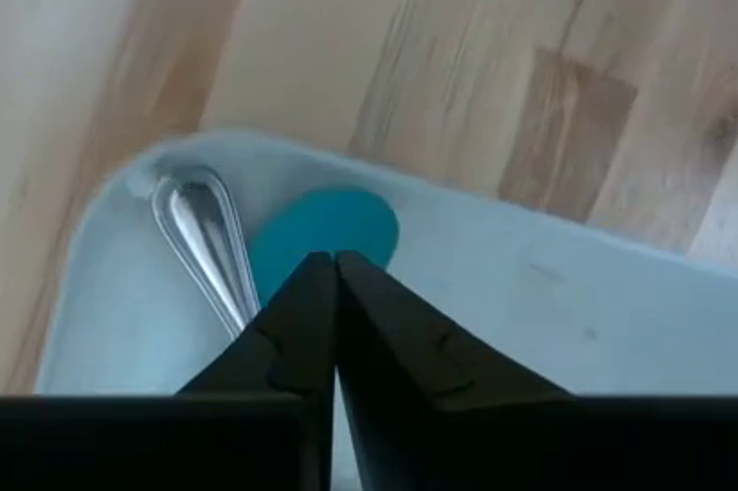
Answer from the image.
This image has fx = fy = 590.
**Question:** Which of the white tub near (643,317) and the turquoise utensil sits nearer to my fingertips?
**Answer:** the turquoise utensil

**Question:** Range to the metal spoon?
**Answer:** 6.7 inches

**Question:** Could you work out how far sideways the hand must move to line up with the metal spoon?
**Answer:** left 1.3 inches

